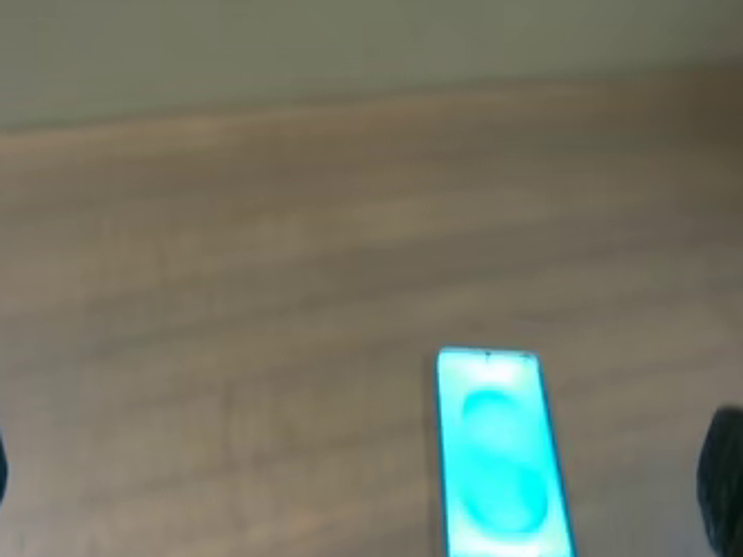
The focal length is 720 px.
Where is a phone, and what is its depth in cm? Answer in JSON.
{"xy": [502, 478], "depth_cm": 40.7}
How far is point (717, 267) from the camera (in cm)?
56.0
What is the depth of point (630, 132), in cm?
68.3
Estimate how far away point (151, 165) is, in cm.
57.9
